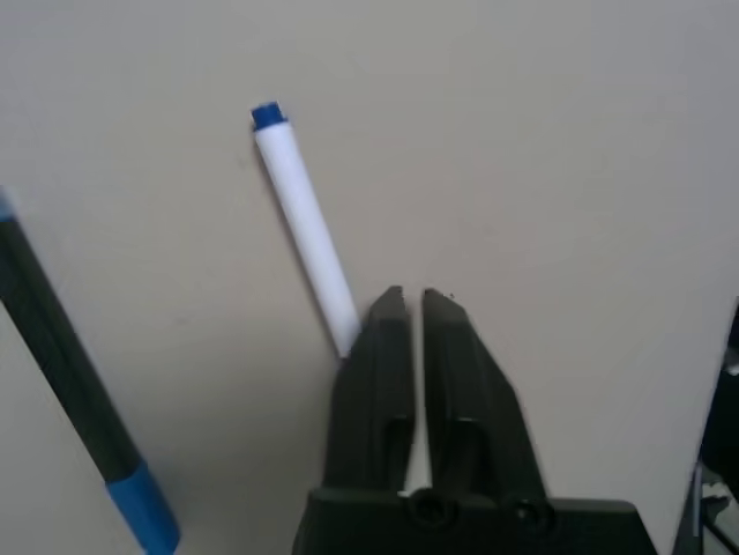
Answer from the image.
d(the spot at pixel (648, 161), the black pen at (69, 394))	7.4 inches.
the spot at pixel (239, 243) observed depth	5.3 inches.
dist the spot at pixel (482, 192) to the spot at pixel (179, 97)	3.5 inches.
depth of the black pen at (69, 394)	5.4 inches.
straight-line distance the spot at pixel (239, 243) to the spot at pixel (40, 49)	2.8 inches.
est. distance the spot at pixel (417, 257) to the spot at pixel (62, 182)	4.1 inches.
the spot at pixel (62, 182) z distance from camera	5.0 inches.
